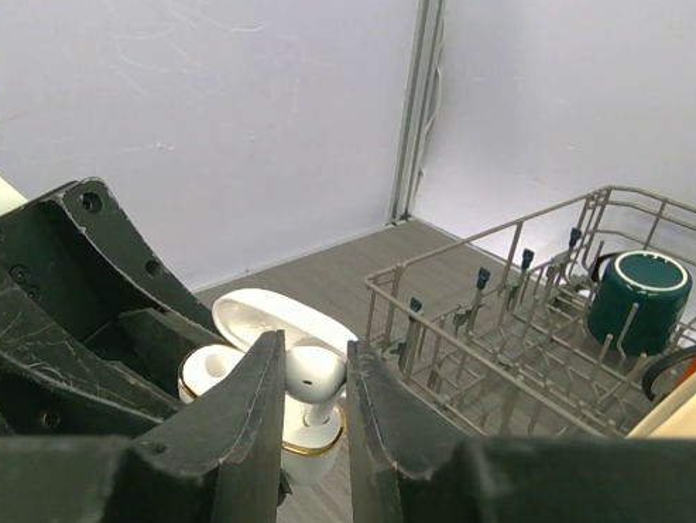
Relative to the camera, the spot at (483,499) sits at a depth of 3.9 cm.
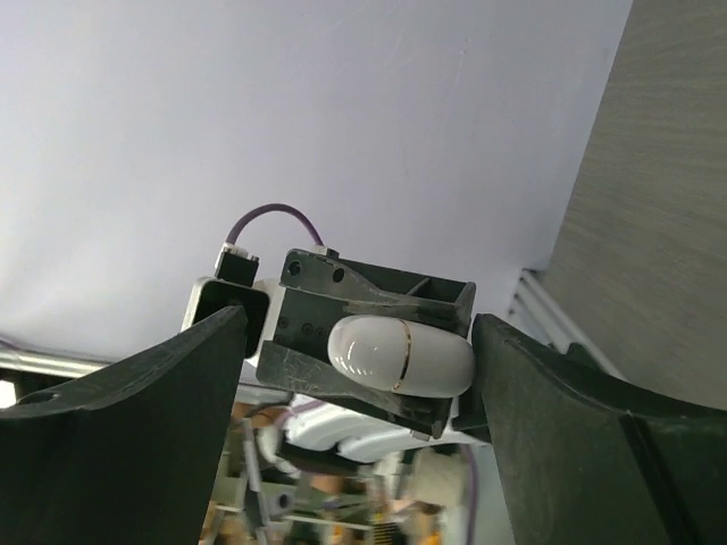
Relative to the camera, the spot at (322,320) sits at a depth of 23.4 cm.
